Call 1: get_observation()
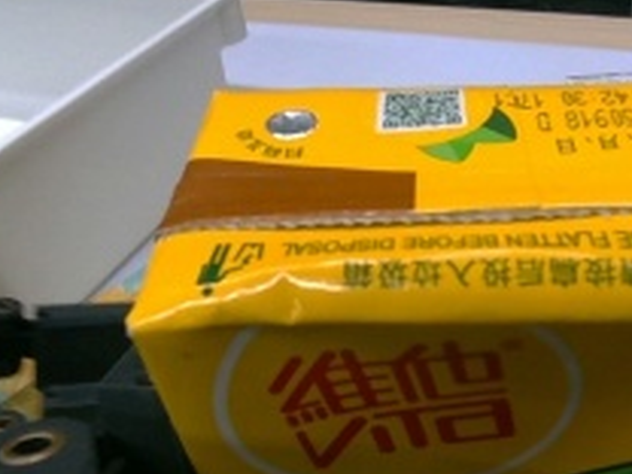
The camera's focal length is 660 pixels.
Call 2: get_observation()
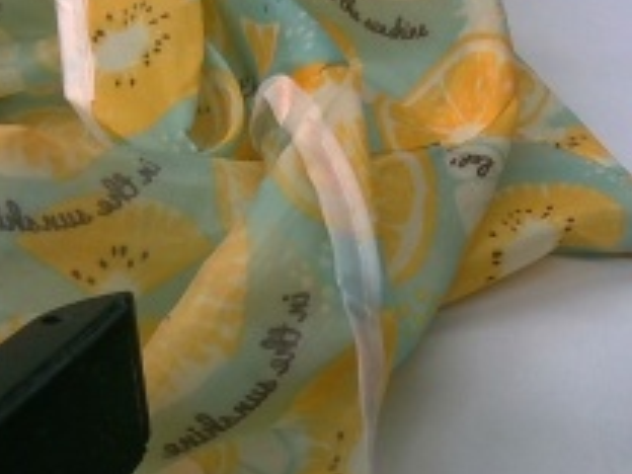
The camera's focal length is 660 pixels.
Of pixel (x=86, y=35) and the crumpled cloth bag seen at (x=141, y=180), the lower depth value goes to the crumpled cloth bag seen at (x=141, y=180).
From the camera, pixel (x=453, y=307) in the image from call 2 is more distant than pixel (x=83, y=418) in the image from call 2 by 9 centimeters.
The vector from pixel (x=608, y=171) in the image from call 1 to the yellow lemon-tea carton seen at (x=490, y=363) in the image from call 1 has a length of 2 centimeters.
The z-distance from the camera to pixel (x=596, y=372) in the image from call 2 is 14 centimeters.
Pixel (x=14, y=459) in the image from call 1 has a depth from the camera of 6 centimeters.
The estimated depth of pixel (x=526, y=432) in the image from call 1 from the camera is 6 centimeters.
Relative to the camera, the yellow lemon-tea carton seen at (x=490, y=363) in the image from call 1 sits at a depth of 5 centimeters.
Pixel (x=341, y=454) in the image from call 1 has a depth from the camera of 6 centimeters.
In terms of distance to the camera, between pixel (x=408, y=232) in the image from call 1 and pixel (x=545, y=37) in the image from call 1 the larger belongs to pixel (x=545, y=37) in the image from call 1.
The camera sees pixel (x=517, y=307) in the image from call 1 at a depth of 5 centimeters.
